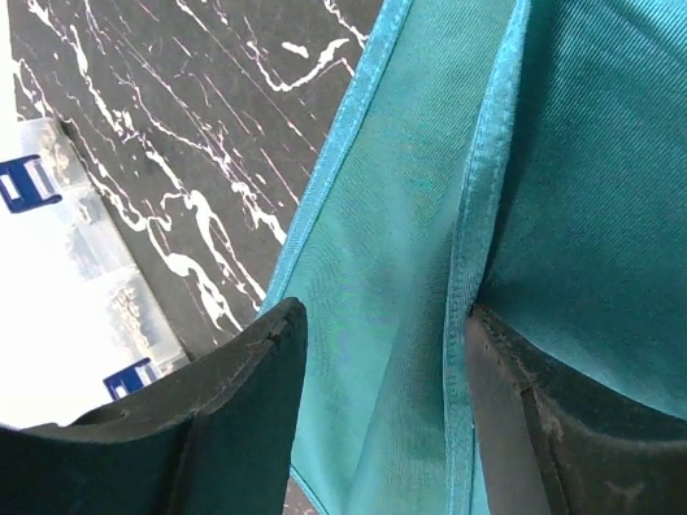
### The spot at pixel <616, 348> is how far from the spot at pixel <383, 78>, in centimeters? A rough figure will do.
9 centimeters

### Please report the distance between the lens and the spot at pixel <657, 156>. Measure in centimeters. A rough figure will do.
10 centimeters

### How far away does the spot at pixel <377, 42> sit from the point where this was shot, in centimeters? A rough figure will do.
14 centimeters

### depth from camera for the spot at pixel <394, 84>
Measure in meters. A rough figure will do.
0.14 meters

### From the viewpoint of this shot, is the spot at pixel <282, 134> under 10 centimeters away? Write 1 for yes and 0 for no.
0

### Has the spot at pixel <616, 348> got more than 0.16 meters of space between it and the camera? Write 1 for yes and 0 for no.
0

